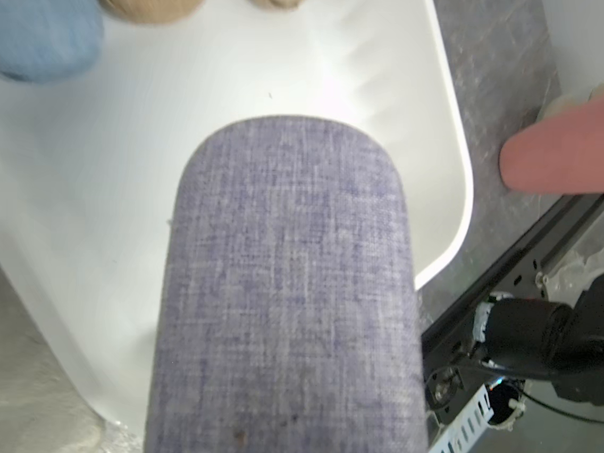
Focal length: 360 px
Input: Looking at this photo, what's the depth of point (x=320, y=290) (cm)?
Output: 7.8
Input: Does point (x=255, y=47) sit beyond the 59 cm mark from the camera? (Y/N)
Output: N
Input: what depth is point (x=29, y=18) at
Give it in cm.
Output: 15.7
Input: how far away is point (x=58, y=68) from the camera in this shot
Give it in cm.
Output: 16.5
